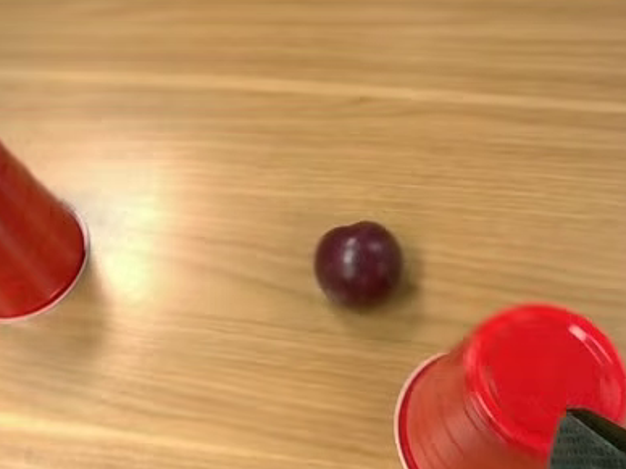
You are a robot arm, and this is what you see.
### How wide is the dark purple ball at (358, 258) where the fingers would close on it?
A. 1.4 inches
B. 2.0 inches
B.

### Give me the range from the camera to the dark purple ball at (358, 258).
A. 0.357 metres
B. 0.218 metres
A.

